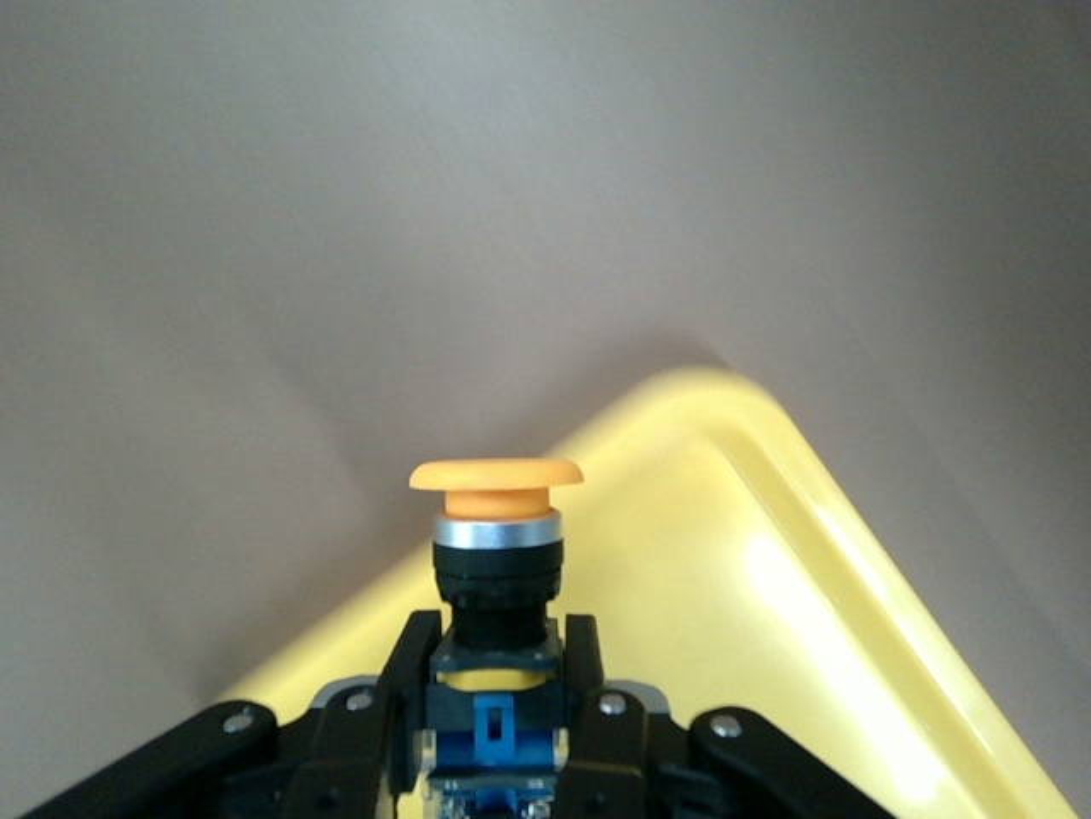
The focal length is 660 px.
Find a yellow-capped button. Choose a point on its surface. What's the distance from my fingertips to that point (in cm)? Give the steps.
Where the fingertips would meet: pixel (506, 652), depth: about 16.4 cm
Yellow-capped button: pixel (498, 487), depth: about 13.8 cm
Forward = object depth - fingertip depth = 13.8 - 16.4 = -2.6 cm
Right of the fingertips: about 0.0 cm
Down from the fingertips: about -4.4 cm
Total distance = sqrt(forward^2 + right^2 + down^2) = sqrt((-2.6)^2 + 0.0^2 + (-4.4)^2) = 5.1 cm
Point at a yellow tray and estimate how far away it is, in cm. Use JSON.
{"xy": [737, 584], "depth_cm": 26.2}
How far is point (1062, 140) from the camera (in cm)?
23.9
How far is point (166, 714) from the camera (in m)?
0.278
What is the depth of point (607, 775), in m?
0.092
